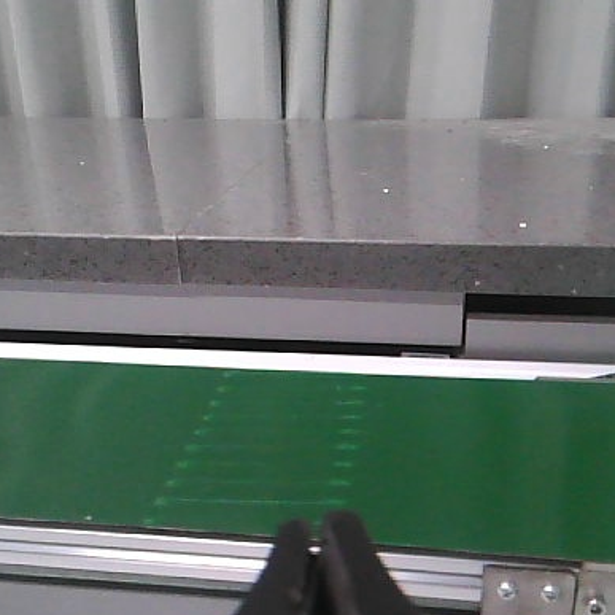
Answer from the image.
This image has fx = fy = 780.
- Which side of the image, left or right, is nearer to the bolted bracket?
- right
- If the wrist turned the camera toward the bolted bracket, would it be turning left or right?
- right
